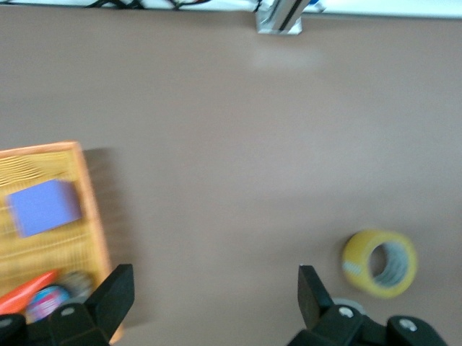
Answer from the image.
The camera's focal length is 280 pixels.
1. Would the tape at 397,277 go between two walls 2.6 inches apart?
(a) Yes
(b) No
b
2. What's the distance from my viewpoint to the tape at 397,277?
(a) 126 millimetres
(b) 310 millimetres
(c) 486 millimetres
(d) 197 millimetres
c
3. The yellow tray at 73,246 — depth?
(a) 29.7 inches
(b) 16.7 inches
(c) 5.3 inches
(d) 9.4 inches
b
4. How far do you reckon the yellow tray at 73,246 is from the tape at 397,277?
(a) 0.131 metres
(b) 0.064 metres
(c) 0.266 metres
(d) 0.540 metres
d
